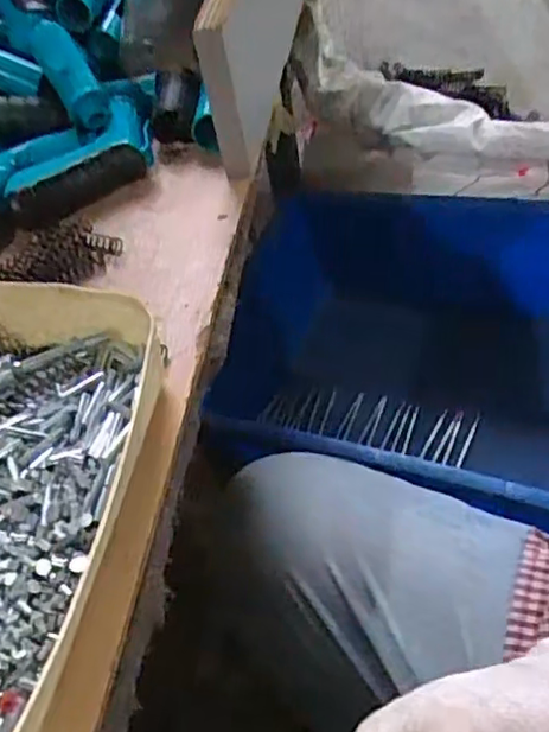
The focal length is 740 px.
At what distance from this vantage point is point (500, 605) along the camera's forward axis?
1.396 feet

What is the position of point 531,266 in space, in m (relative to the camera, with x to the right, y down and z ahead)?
(0.232, -0.089, 0.688)

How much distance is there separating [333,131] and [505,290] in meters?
0.245

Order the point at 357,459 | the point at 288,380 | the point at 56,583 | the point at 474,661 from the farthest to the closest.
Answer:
the point at 288,380, the point at 357,459, the point at 474,661, the point at 56,583

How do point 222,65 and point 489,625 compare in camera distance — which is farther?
point 222,65

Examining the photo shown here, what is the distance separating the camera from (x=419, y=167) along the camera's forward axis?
0.712 m

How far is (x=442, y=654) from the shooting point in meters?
0.422

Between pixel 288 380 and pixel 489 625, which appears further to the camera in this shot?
pixel 288 380

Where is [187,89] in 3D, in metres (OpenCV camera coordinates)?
(-0.067, -0.213, 0.581)

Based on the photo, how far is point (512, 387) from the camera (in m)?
0.704

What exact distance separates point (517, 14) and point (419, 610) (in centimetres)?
70.7

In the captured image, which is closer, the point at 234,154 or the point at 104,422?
the point at 104,422

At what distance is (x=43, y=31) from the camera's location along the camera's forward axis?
56.0 cm

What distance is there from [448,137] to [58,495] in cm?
47.4

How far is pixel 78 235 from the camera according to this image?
0.506 meters

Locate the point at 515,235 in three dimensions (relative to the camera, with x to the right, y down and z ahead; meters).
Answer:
(0.215, -0.116, 0.683)

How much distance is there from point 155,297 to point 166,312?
16 mm

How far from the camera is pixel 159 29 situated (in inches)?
24.24

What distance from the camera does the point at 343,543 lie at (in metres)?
0.463

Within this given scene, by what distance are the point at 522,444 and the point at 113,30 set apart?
0.504 metres

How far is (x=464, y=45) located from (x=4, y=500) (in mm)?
843

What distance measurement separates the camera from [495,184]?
707 millimetres

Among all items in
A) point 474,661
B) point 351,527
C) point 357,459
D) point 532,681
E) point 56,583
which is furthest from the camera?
point 357,459
